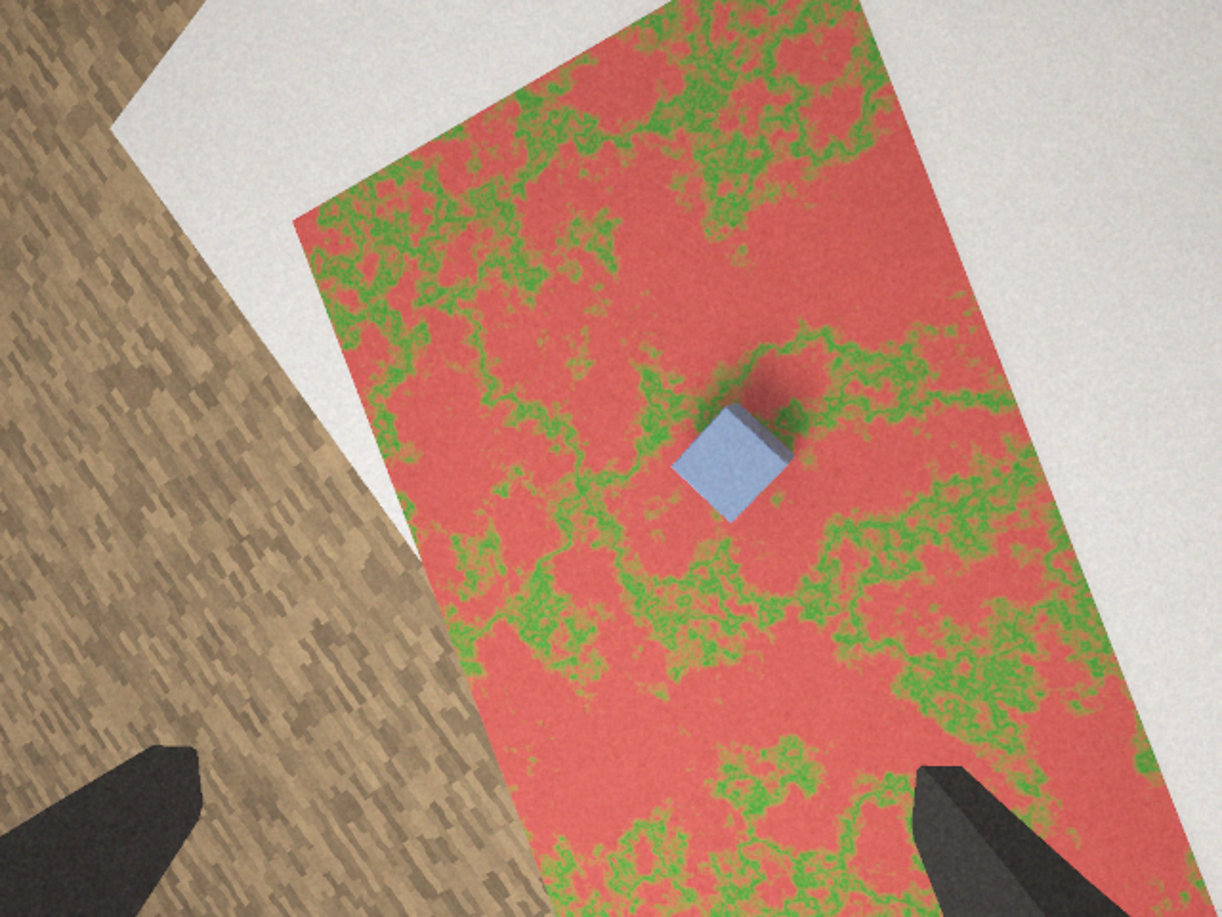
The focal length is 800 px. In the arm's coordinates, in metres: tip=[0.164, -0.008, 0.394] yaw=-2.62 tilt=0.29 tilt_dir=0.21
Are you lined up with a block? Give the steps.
Block: pixel (732, 461)
Spot straight below the gripper: (780, 484)
Gap right in the picture ~ -0.017 m
Gap up in the picture ~ 0.014 m
Picture right, in the arm's axes = (cos(yaw), sin(yaw)) = (cos(-2.62), sin(-2.62)) = (-0.867, -0.498)
Picture up, in the arm's axes = (-sin(yaw), cos(yaw)) = (0.498, -0.867)
Move = gap right * picture right + gap up * picture up = -0.017 * (-0.867, -0.498) + 0.014 * (0.498, -0.867) = (0.022, -0.004) m
Target = tip + move = (0.164, -0.008) + (0.022, -0.004) = (0.186, -0.012) m
Distance to move = sqrt(0.022**2 + (-0.004)**2) = 0.022 m
Lined up (within 0.02 m)? 0.022 >= 0.02, so no
